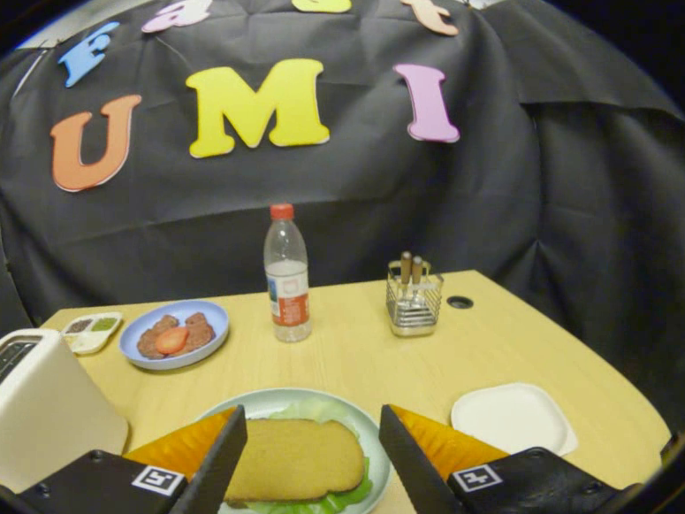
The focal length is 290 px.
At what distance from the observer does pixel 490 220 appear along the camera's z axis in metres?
0.840

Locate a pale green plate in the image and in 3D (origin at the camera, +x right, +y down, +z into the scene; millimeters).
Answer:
(379, 485), at (37, 211, 157)

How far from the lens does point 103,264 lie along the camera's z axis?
0.600 meters

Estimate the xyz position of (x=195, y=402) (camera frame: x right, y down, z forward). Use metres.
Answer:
(-0.184, 0.207, 0.278)

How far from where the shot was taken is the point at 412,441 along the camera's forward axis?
0.305 ft

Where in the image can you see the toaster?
(30, 405)

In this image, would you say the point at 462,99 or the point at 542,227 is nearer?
the point at 462,99

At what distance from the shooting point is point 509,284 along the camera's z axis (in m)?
0.908

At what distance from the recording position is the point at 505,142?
0.761 m

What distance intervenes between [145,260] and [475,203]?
99.7cm

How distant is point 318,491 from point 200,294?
0.689 m

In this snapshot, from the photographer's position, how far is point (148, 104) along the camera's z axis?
1.763 ft

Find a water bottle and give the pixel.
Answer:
[286, 272]

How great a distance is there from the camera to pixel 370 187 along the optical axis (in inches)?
29.82

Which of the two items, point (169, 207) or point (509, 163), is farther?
point (509, 163)

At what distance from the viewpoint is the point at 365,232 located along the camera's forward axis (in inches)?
31.11

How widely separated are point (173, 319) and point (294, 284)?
276mm

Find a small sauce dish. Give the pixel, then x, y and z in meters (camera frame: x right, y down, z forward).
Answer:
(92, 331), at (-0.508, 0.157, 0.390)

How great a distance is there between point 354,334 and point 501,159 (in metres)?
0.796

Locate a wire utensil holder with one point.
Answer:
(414,303)

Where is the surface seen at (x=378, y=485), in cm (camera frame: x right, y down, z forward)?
(3.6, 21.1, 15.7)

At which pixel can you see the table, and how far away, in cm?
[525,343], 39.3 cm

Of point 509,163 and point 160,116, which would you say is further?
point 509,163
